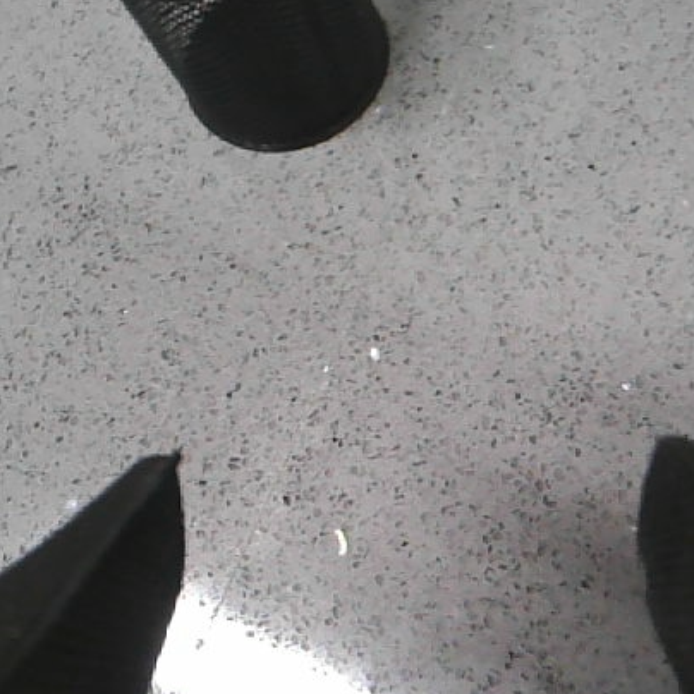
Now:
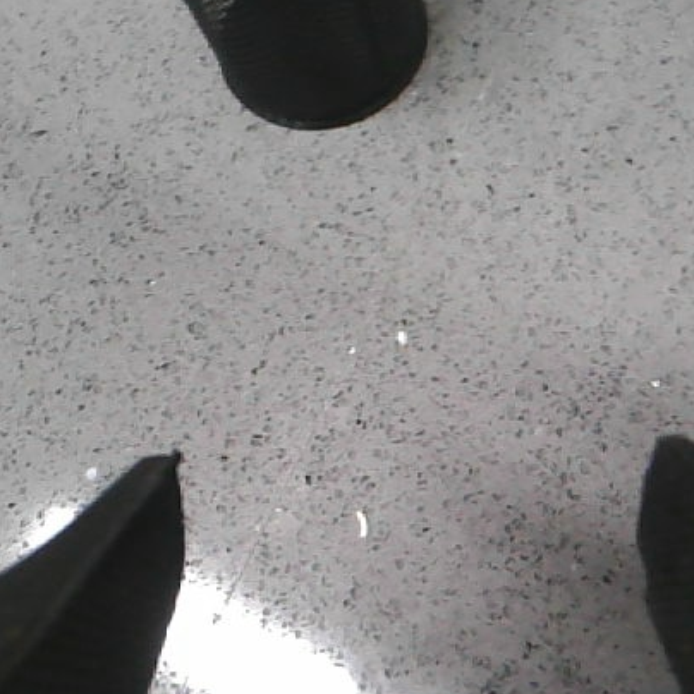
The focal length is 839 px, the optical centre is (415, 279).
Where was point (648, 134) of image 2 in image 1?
[609, 140]
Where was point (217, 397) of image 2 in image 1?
[193, 422]
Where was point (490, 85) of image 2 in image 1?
[452, 98]
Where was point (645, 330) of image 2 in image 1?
[613, 334]
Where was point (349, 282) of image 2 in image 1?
[320, 301]
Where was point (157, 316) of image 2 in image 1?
[131, 345]
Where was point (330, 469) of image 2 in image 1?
[308, 489]
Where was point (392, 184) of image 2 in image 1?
[359, 202]
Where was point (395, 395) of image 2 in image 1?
[370, 411]
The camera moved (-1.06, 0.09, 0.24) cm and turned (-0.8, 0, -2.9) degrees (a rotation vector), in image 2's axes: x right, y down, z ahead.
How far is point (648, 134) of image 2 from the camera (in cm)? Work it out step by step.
Match in image 1: (609, 140)
Lens distortion: small
Without the rotation = (609, 140) rotated by (0.8, 0, 2.9) degrees = (617, 138)
Shift in x = 617 - 648 = -31 px
Pixels from centre = 617 - 415 = 202 px
Depth = (focal length · move right - pixels from centre · move ahead) / shift = (839 · (-1.06) - 202 · 0.24) / (-31) = (-889.34 - 48.48) / (-31) = -937.82 / (-31) = 30.3 cm
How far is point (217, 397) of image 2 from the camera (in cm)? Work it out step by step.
Match in image 1: (193, 422)
Lens distortion: small
Without the rotation = (193, 422) rotated by (0.8, 0, 2.9) degrees = (187, 399)
Shift in x = 187 - 217 = -30 px
Pixels from centre = 187 - 415 = -228 px
Depth = (focal length · move right - pixels from centre · move ahead) / shift = (839 · (-1.06) - (-228) · 0.24) / (-30) = (-889.34 - (-54.72)) / (-30) = -834.62 / (-30) = 27.8 cm
